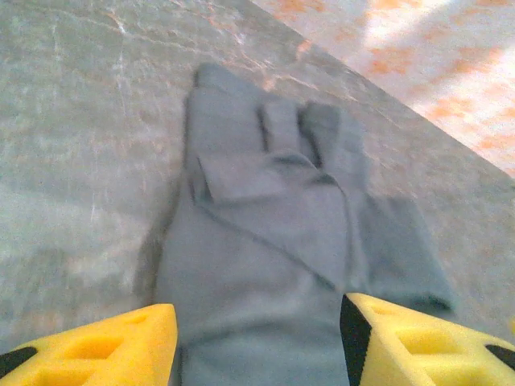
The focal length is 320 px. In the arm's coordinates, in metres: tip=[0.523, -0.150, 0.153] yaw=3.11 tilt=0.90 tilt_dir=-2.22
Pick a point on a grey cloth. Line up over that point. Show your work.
Grey cloth: at (260, 252)
Going straight down, the gripper lands at: (133, 290)
Offset right in the picture ≈ 0.082 m
Offset up in the picture ≈ 0.025 m
Picture right, in the arm's axes = (cos(yaw), sin(yaw)) = (cos(3.11), sin(3.11)) = (-1.000, 0.032)
Picture up, in the arm's axes = (-sin(yaw), cos(yaw)) = (-0.032, -1.000)
Move = offset right * picture right + offset up * picture up = 0.082 * (-1.000, 0.032) + 0.025 * (-0.032, -1.000) = (-0.083, -0.022) m
New position = tip + move = (0.523, -0.150) + (-0.083, -0.022) = (0.440, -0.172) m
Length of the move = sqrt((-0.083)^2 + (-0.022)^2) = 0.086 m
Lined up before the move (within 0.02 m)? 0.086 >= 0.02, so no
